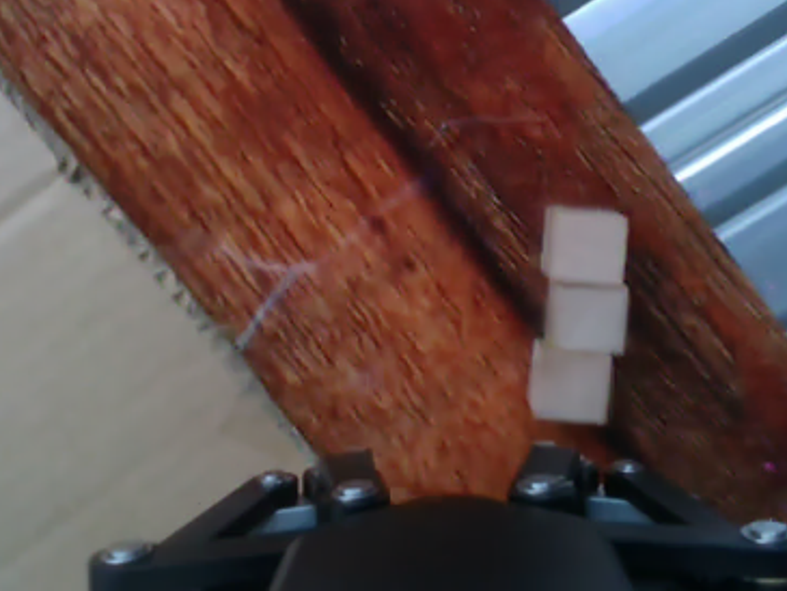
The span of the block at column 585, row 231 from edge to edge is 0.023 m.
